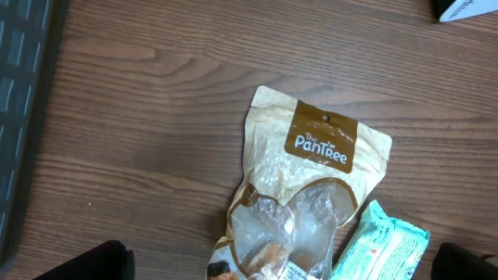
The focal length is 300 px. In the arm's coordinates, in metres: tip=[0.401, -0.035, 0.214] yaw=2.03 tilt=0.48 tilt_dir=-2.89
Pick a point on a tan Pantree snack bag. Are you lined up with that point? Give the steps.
Tan Pantree snack bag: pixel (316, 155)
Going straight down, the gripper lands at: (251, 190)
Error right in the image: about 0.061 m
Error up in the image: about 0.033 m
Image right, in the arm's axes = (cos(yaw), sin(yaw)) = (cos(2.03), sin(2.03)) = (-0.443, 0.896)
Image up, in the arm's axes = (-sin(yaw), cos(yaw)) = (-0.896, -0.443)
Move = error right * image right + error up * image up = 0.061 * (-0.443, 0.896) + 0.033 * (-0.896, -0.443) = (-0.057, 0.040) m
Goal = tip + move = (0.401, -0.035) + (-0.057, 0.040) = (0.344, 0.005) m
Distance to move = sqrt((-0.057)^2 + 0.040^2) = 0.070 m
Lined up (within 0.02 m)? 0.070 >= 0.02, so no
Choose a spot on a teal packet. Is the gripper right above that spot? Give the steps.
Teal packet: pixel (380, 257)
Going straight down, the gripper lands at: (251, 190)
Error right in the image: about 0.131 m
Error up in the image: about -0.069 m
Image right, in the arm's axes = (cos(yaw), sin(yaw)) = (cos(2.03), sin(2.03)) = (-0.443, 0.896)
Image up, in the arm's axes = (-sin(yaw), cos(yaw)) = (-0.896, -0.443)
Move = error right * image right + error up * image up = 0.131 * (-0.443, 0.896) + (-0.069) * (-0.896, -0.443) = (0.004, 0.148) m
Goal = tip + move = (0.401, -0.035) + (0.004, 0.148) = (0.405, 0.113) m
Distance to move = sqrt(0.004^2 + 0.148^2) = 0.148 m
Lined up (within 0.02 m)? 0.148 >= 0.02, so no
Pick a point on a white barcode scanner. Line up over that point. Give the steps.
White barcode scanner: pixel (463, 0)
Going straight down, the gripper lands at: (251, 190)
Error right in the image: about 0.201 m
Error up in the image: about 0.184 m
Image right, in the arm's axes = (cos(yaw), sin(yaw)) = (cos(2.03), sin(2.03)) = (-0.443, 0.896)
Image up, in the arm's axes = (-sin(yaw), cos(yaw)) = (-0.896, -0.443)
Move = error right * image right + error up * image up = 0.201 * (-0.443, 0.896) + 0.184 * (-0.896, -0.443) = (-0.254, 0.099) m
Goal = tip + move = (0.401, -0.035) + (-0.254, 0.099) = (0.147, 0.064) m
Distance to move = sqrt((-0.254)^2 + 0.099^2) = 0.273 m
Lined up before the move (within 0.02 m)? 0.273 >= 0.02, so no
